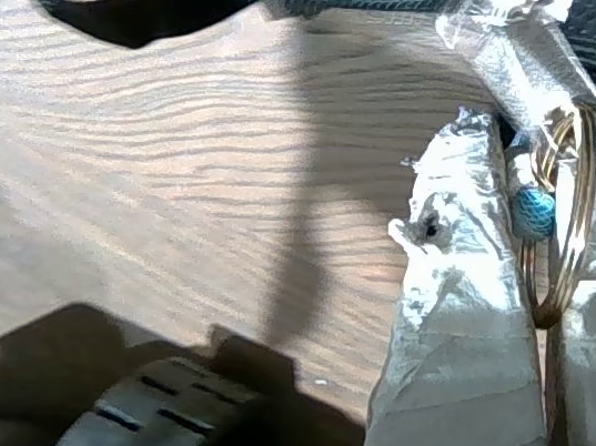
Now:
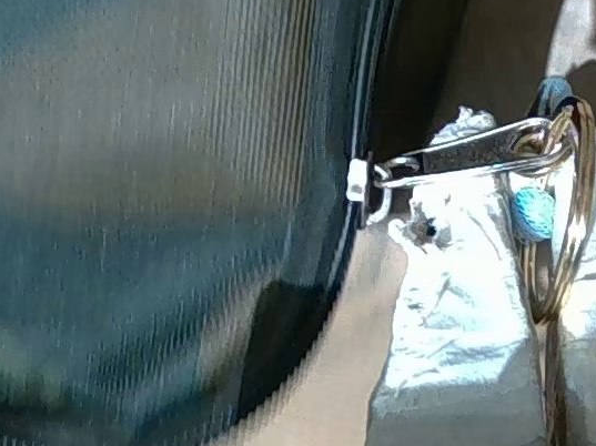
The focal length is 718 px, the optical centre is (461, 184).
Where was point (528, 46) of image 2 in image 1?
out of view
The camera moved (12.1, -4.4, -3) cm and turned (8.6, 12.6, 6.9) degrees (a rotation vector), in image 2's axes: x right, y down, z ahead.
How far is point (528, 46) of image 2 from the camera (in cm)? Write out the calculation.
Same point in image 1: out of view, so can't triangulate
Estimated depth ≈ 26.4 cm
